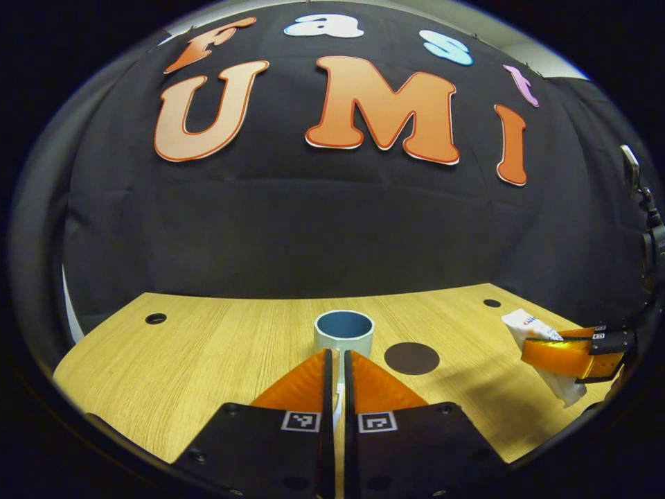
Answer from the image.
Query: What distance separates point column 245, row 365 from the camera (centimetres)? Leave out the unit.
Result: 28.5
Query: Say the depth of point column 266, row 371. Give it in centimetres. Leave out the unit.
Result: 28.0
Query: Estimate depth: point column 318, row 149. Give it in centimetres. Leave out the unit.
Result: 44.1
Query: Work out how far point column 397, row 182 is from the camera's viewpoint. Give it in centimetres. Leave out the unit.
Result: 48.6
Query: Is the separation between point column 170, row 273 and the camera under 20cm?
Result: No.
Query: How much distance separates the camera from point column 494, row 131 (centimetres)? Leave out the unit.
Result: 44.5
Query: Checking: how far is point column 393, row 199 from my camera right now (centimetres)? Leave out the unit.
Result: 49.9
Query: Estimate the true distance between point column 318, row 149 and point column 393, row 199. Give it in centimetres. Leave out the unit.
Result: 21.7
